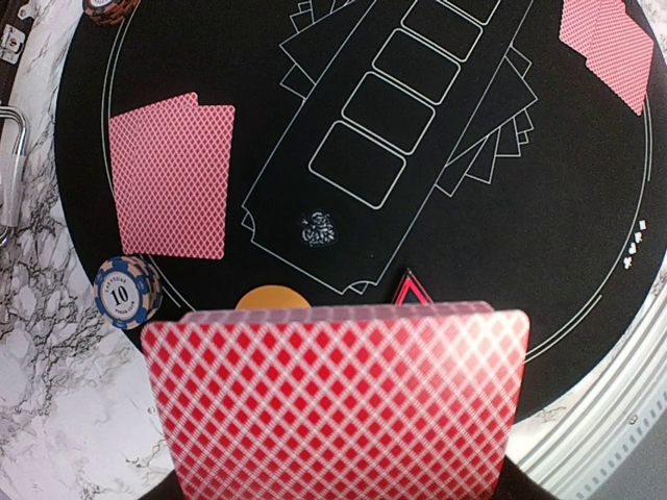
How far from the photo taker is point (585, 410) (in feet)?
0.712

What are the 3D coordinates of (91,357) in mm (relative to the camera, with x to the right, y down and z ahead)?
(-176, 71, 199)

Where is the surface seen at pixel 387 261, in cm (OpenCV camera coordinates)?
(2.6, 0.3, 19.5)

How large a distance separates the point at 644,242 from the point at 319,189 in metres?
0.244

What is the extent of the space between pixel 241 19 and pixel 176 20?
0.045m

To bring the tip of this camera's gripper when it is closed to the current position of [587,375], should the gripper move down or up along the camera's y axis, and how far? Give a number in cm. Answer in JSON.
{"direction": "down", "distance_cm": 3.7}

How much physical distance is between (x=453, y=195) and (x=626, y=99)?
17.3cm

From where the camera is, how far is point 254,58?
17.9 cm

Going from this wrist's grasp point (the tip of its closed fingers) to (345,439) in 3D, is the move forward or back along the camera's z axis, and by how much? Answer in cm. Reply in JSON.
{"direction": "back", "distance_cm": 4.3}

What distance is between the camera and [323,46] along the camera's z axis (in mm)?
179

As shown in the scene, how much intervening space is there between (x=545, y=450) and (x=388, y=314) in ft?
0.899

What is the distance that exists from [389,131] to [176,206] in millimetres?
128

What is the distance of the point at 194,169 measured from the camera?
0.606 ft

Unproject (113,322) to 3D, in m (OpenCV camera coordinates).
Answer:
(-0.132, 0.038, 0.173)

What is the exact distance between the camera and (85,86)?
0.575 feet

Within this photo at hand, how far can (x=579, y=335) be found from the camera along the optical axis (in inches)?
8.04

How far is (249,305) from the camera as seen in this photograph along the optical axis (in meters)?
0.192

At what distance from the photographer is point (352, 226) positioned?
192 millimetres

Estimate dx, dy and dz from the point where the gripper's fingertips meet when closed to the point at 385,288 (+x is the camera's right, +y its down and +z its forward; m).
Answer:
(0.024, -0.036, 0.103)

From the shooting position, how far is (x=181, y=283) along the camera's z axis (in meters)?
0.192

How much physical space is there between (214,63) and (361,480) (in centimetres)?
21.3

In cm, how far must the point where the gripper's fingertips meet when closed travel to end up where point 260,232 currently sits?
12.6
